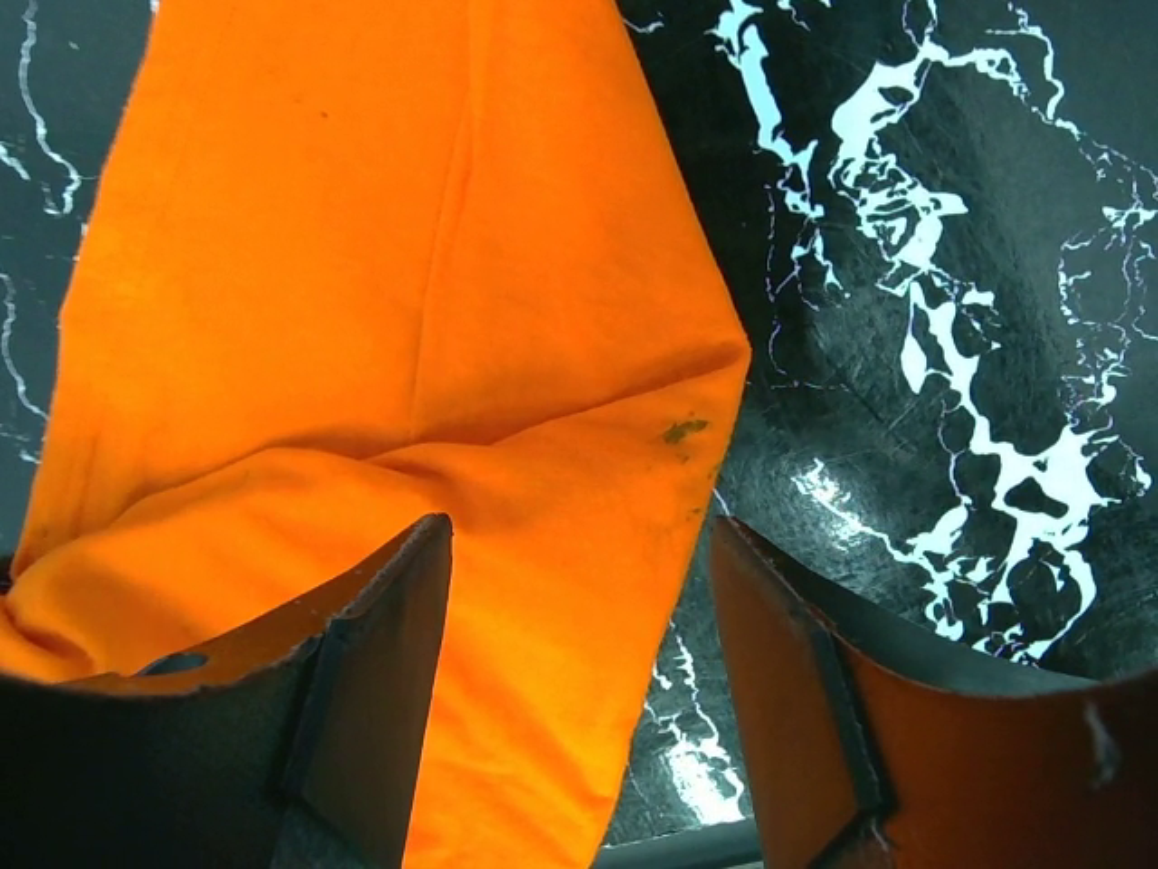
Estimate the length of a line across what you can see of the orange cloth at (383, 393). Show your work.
Actual size ≈ 21.5 cm
Endpoints: (67, 298), (707, 492)
Size in the image = √((707 - 67)² + (492 - 298)²) = 669 px
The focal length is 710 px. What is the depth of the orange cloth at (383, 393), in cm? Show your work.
Depth = focal length · actual size / size in the image = 710 · 21.5 / 669 = 22.8 cm
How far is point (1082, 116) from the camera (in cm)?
17.0
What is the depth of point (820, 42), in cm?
17.4
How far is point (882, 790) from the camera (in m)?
0.066
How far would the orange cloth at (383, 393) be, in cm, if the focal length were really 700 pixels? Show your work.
Depth = focal length · actual size / size in the image = 700 · 21.5 / 669 = 22.5 cm
